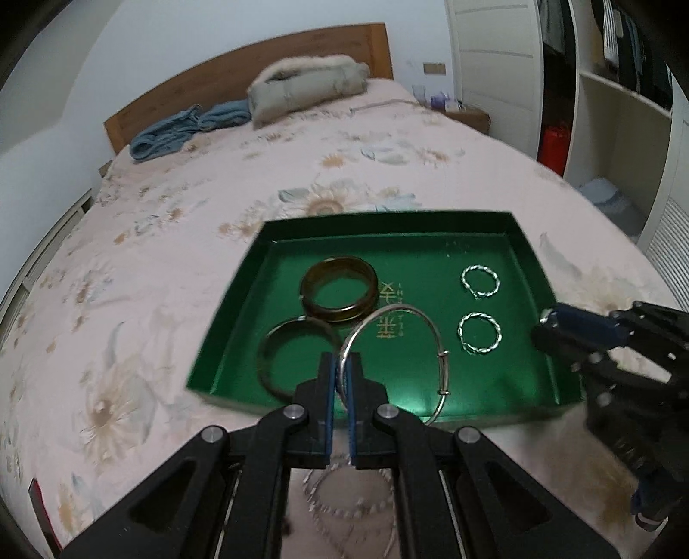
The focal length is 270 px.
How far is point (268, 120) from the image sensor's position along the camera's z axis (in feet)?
3.01

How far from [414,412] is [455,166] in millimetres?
434

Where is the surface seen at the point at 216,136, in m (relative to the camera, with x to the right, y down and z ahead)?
(-0.577, -0.710, 0.979)

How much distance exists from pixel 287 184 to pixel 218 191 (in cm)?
18.1

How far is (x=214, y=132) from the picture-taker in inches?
39.24

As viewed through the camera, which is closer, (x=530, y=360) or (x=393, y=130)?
(x=530, y=360)

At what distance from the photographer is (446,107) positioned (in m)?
1.13

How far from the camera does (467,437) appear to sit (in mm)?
63

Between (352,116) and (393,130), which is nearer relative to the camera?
(393,130)

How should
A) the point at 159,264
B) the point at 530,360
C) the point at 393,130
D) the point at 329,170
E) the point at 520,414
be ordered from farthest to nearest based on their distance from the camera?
1. the point at 393,130
2. the point at 329,170
3. the point at 159,264
4. the point at 530,360
5. the point at 520,414

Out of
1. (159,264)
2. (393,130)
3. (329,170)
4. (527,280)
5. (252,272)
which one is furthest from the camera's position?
(393,130)

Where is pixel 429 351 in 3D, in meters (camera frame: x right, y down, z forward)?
(0.071, 0.049, 0.199)

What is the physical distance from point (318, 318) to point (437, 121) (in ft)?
2.54

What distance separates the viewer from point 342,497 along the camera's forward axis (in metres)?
0.13

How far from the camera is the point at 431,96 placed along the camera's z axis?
1.30m

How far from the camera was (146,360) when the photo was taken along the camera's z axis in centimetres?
22.8

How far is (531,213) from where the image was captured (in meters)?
0.29

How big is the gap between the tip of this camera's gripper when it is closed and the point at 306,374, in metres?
0.08

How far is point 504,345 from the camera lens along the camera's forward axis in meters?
0.19

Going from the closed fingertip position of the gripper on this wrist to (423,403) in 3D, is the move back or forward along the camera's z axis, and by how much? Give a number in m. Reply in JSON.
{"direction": "forward", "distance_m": 0.040}

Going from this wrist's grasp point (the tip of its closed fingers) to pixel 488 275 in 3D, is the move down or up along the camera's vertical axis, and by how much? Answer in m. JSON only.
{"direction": "up", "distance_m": 0.049}

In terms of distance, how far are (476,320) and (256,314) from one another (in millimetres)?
208

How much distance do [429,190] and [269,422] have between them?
0.38 metres

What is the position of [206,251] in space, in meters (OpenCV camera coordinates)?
(-0.194, -0.056, 0.346)

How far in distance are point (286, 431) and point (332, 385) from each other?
0.03 m

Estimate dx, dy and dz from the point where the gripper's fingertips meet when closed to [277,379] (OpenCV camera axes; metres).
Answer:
(-0.051, 0.038, 0.073)
